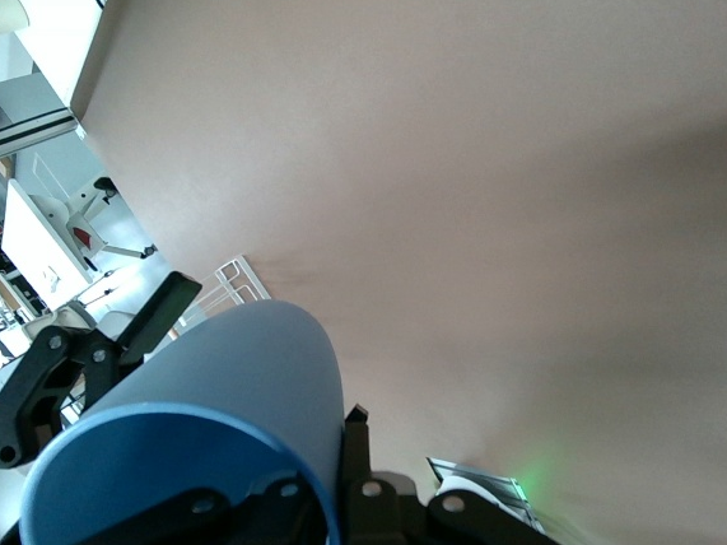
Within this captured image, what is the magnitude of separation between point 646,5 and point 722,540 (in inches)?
22.58

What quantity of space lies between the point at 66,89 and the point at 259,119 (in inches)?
26.31

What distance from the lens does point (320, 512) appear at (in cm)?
12.3

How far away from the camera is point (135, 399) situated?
111 mm

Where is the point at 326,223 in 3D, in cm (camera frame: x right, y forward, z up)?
(-5.3, 71.8, 7.1)

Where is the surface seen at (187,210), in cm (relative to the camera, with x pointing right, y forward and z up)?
(-35.8, 101.3, 12.6)

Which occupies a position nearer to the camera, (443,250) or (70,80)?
(443,250)

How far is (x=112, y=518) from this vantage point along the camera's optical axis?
0.150m

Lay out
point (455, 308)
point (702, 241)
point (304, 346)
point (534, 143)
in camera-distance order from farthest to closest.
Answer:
point (455, 308) > point (534, 143) > point (702, 241) > point (304, 346)

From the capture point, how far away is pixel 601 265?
0.460 meters

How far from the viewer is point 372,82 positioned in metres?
0.523

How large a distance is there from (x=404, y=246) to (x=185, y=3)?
0.437 m

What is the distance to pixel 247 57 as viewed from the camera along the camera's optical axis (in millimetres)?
635

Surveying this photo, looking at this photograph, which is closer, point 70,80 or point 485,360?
point 485,360

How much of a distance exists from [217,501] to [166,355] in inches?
1.67

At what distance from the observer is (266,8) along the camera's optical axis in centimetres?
56.6

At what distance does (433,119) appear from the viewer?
0.497 m

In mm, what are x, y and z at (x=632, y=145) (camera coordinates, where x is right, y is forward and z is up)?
(214, 385, 101)

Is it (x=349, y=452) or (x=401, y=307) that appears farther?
(x=401, y=307)

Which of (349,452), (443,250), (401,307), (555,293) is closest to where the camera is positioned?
(349,452)

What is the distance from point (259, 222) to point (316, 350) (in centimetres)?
70.7

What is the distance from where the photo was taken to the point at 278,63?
23.74 inches

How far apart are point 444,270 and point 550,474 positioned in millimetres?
343
